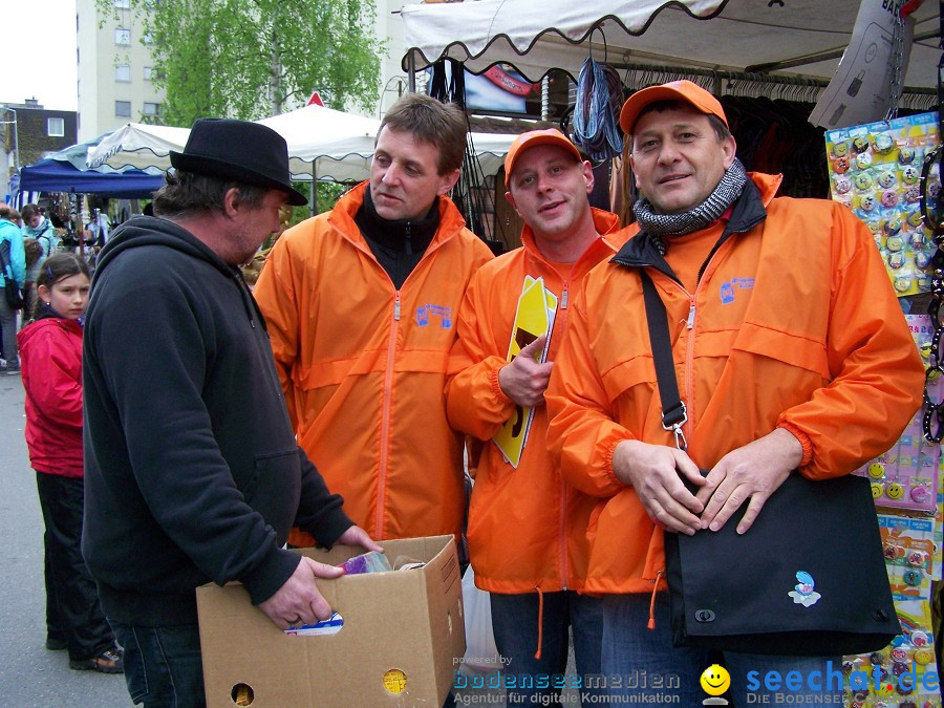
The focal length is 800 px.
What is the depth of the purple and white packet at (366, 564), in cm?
210.0
